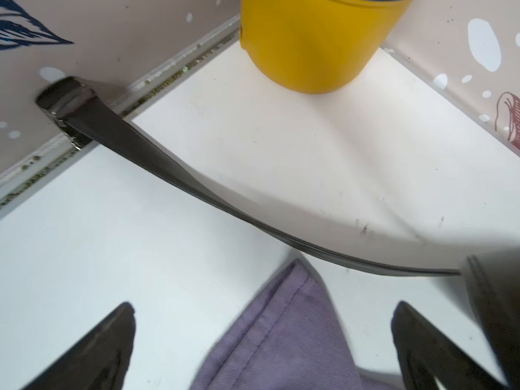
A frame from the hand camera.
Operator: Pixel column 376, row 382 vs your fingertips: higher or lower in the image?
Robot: lower
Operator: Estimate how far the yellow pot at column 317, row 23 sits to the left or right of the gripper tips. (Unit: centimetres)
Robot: 4.5 right
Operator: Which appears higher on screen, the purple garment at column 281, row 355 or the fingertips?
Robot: the fingertips
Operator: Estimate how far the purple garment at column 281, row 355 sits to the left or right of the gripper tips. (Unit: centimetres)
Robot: 1.4 right
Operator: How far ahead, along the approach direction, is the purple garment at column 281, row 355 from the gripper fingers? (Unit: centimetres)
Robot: 3.9
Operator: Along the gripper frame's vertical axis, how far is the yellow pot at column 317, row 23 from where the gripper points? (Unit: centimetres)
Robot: 9.4 up
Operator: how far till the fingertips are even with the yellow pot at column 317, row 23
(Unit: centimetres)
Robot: 17.1
